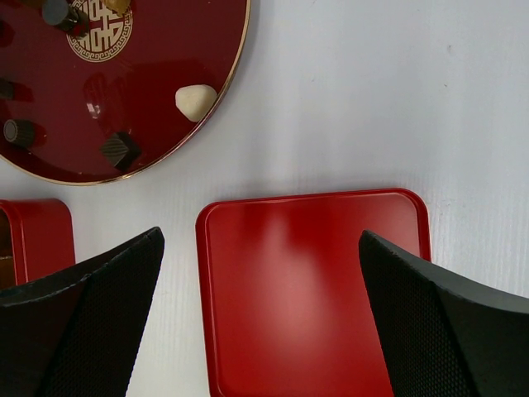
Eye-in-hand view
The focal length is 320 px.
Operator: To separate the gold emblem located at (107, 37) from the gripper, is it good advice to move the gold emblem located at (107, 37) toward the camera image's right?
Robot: No.
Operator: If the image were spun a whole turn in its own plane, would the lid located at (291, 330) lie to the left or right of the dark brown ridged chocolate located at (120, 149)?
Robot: Right.
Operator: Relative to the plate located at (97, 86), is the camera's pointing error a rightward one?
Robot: Yes.
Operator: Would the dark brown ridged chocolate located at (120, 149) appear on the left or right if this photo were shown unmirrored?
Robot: Left.
